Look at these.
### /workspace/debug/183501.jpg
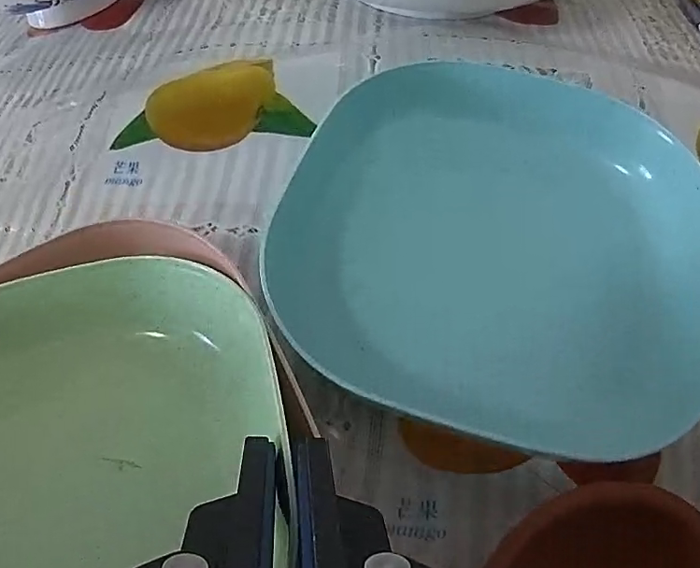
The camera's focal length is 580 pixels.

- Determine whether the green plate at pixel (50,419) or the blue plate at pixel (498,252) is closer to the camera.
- the green plate
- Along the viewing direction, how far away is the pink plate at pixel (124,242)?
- 170 mm
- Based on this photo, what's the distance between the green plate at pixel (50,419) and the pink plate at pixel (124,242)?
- 60 mm
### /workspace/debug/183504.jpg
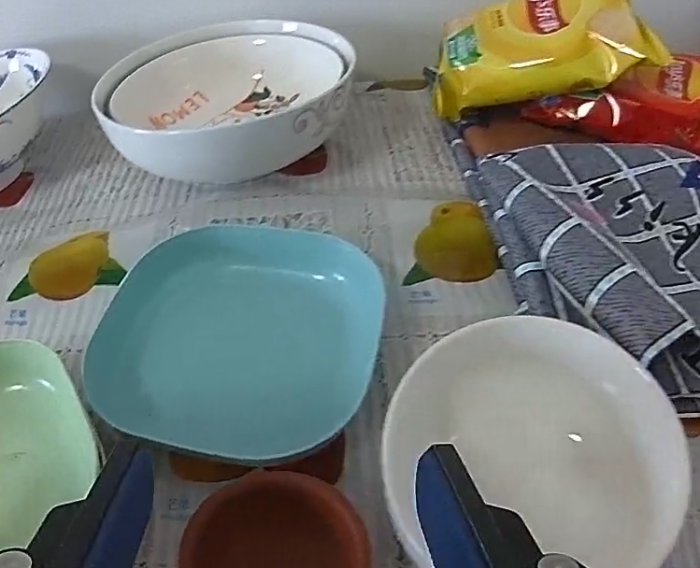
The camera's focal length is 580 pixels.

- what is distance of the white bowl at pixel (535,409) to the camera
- 236 mm
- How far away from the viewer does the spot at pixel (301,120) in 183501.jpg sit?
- 230 mm
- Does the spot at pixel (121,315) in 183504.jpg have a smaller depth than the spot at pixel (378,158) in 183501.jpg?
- no
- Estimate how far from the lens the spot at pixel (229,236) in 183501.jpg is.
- 202 mm
